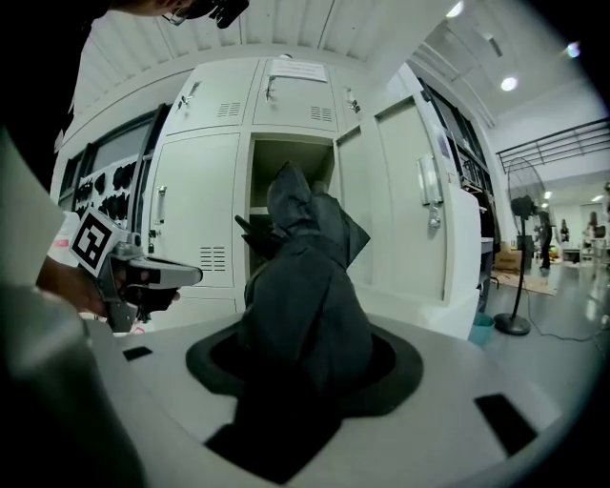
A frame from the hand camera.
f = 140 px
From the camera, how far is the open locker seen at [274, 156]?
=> roughly 48 cm
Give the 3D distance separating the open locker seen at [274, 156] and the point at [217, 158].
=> roughly 22 cm
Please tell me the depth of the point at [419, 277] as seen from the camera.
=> roughly 22 cm
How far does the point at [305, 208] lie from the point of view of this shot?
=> roughly 12 cm
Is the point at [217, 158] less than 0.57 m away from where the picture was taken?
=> yes
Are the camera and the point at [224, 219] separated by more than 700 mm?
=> no
